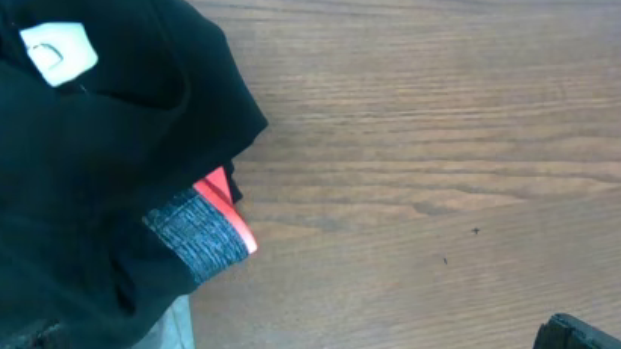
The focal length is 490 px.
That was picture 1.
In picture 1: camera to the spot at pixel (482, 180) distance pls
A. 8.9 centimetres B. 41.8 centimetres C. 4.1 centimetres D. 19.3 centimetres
B.
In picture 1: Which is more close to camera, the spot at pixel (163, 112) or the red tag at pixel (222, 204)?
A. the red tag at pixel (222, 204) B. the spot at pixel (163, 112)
B.
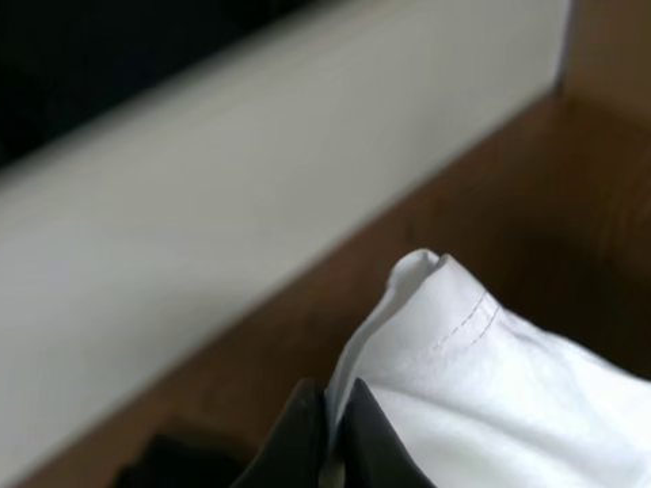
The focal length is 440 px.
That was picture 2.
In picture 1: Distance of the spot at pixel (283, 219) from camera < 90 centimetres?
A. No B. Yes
B.
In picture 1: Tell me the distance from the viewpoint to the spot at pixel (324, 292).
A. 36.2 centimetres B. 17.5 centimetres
A.
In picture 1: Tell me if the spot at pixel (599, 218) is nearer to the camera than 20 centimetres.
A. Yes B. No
B.
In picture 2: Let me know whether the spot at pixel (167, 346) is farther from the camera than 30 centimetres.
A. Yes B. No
A.
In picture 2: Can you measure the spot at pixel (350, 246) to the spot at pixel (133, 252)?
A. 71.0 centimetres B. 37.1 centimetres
B.
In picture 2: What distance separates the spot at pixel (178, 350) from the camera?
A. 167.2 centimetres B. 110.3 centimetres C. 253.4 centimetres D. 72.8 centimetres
D.
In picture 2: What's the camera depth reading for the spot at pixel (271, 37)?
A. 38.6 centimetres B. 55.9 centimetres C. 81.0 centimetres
B.
